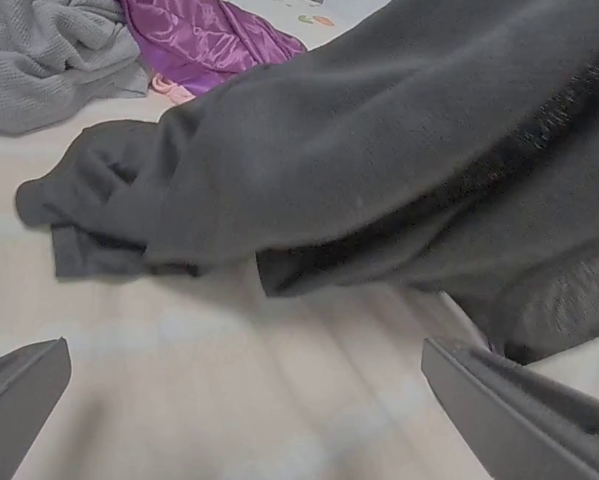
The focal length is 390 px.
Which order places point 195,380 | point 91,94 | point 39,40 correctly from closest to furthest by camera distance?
point 195,380 → point 39,40 → point 91,94

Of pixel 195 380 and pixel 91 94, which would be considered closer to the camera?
pixel 195 380

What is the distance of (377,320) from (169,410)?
139 mm

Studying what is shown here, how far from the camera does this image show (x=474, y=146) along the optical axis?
10.2 centimetres

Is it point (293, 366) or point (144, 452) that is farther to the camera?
point (293, 366)

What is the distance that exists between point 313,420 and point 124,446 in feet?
0.270

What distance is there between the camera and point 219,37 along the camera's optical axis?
38.0cm

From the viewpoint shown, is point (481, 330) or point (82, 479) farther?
point (481, 330)

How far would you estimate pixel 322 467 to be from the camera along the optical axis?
0.158 metres

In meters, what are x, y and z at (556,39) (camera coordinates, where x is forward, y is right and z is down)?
(0.079, 0.066, -0.046)

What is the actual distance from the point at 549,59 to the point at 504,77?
13 mm

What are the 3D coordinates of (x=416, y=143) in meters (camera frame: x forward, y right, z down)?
(0.108, 0.034, -0.027)

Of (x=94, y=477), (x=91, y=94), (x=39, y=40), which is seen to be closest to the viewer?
(x=94, y=477)

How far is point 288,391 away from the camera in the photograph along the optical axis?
182 millimetres

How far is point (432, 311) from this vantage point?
0.271 metres

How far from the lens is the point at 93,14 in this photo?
0.264m

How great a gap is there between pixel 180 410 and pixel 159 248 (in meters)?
0.073

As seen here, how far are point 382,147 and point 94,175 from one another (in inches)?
6.07

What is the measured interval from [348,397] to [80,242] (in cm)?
15.6

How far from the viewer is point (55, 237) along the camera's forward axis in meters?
0.176

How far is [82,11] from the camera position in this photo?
0.833 feet

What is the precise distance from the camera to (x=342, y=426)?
178 mm

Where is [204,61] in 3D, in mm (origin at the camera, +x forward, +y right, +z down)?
(375, -101, -190)
